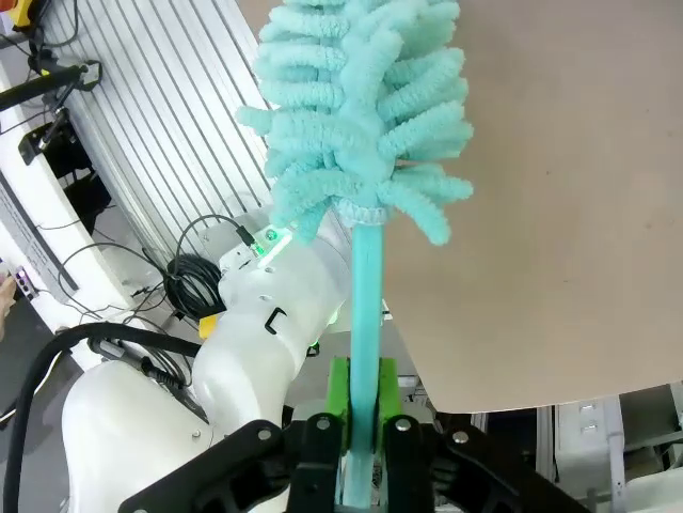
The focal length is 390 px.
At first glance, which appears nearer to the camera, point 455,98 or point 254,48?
point 455,98

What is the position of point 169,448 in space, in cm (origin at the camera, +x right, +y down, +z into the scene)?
(-14.5, 15.5, 28.0)

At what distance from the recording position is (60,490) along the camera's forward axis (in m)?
1.755

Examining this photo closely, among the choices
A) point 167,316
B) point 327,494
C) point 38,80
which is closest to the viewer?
point 327,494

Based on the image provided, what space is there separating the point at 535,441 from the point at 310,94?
1580 mm

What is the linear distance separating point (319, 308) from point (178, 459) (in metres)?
0.259

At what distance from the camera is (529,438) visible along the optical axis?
1.288 m

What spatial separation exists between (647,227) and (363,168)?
289 millimetres

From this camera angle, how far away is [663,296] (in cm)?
27.0

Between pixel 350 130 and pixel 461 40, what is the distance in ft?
0.640

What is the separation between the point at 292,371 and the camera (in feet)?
1.395

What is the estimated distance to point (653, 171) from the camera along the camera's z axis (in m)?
0.221

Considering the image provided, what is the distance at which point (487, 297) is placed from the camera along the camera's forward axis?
1.113ft

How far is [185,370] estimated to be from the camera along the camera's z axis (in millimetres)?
699

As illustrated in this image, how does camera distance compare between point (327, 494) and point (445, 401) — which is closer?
point (327, 494)

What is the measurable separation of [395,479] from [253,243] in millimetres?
463

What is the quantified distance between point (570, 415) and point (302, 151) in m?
1.543

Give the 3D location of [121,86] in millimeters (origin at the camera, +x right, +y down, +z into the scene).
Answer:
(-348, -285, 496)

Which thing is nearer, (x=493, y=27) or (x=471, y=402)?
(x=493, y=27)

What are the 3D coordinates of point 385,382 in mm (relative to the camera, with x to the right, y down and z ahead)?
(15, 39, 125)

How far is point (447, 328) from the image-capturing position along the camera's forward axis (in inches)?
14.76

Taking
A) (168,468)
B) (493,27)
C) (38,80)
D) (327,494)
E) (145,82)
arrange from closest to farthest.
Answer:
(327,494) → (493,27) → (168,468) → (38,80) → (145,82)

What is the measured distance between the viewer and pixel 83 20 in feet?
1.435
